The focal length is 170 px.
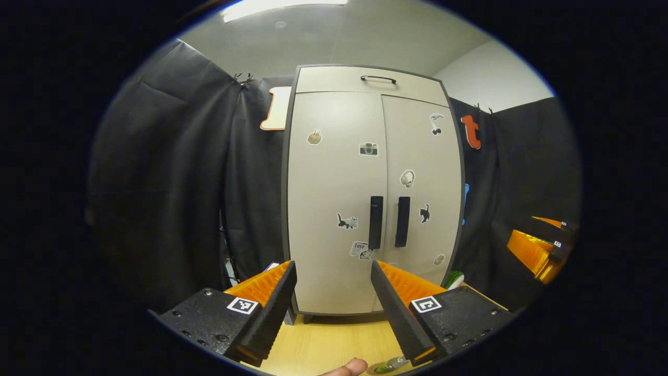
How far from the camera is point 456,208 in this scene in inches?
14.89

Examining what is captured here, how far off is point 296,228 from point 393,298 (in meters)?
0.340

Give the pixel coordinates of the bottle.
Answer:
(389,365)

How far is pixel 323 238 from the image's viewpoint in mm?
389

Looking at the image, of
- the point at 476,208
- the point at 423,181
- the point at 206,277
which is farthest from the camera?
the point at 476,208

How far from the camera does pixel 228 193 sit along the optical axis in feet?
2.294

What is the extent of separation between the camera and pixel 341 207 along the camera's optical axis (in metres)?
0.385

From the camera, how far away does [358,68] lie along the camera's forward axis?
40.6 centimetres

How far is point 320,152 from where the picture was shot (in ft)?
1.272

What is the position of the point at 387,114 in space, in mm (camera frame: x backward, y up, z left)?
(-382, 232, -142)

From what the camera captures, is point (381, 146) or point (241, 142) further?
point (241, 142)

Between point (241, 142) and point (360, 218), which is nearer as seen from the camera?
point (360, 218)

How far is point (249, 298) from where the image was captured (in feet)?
0.244

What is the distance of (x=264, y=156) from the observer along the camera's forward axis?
745mm

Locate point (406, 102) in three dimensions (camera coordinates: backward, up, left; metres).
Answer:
(-0.378, 0.287, -0.207)

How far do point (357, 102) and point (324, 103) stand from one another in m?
0.089

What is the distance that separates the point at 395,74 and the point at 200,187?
87.8 centimetres

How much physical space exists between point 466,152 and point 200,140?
1365mm
